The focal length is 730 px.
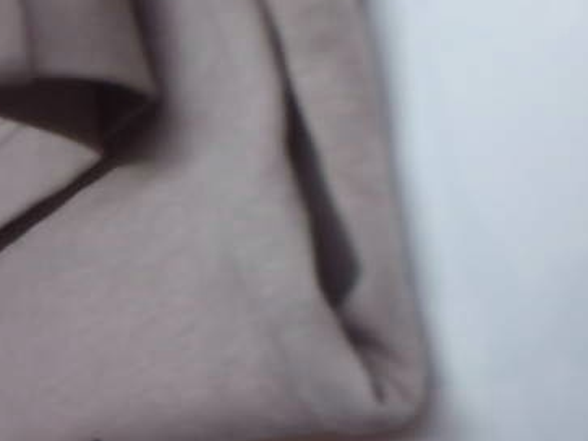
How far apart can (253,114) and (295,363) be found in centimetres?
4.7

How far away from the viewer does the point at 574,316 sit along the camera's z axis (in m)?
0.101

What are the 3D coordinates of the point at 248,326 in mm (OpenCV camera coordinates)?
(-9, 21, 148)

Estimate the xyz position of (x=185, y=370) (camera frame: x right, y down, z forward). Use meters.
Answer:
(-0.023, 0.032, 0.163)

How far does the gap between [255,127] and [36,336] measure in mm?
104

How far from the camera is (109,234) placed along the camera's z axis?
0.594 feet

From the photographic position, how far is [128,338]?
17.8cm

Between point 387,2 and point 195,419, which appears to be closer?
point 387,2

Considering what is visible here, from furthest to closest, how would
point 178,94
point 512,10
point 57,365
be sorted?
point 57,365 → point 178,94 → point 512,10

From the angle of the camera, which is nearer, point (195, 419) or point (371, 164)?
point (371, 164)

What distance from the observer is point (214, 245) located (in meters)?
0.153

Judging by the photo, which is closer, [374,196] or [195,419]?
[374,196]

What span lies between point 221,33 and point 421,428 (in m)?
0.082

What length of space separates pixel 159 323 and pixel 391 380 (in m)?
0.064

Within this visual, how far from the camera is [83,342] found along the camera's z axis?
19.1 cm

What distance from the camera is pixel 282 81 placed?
13.2cm

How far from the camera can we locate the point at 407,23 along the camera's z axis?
115 millimetres

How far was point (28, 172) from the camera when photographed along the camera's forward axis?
201mm

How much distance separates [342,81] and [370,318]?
0.041 m

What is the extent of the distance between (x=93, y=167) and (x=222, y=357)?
59mm

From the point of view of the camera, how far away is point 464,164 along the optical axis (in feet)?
0.363

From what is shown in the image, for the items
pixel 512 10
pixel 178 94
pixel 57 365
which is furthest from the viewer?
pixel 57 365

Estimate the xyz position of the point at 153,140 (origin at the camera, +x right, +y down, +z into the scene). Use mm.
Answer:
(-31, -18, 165)
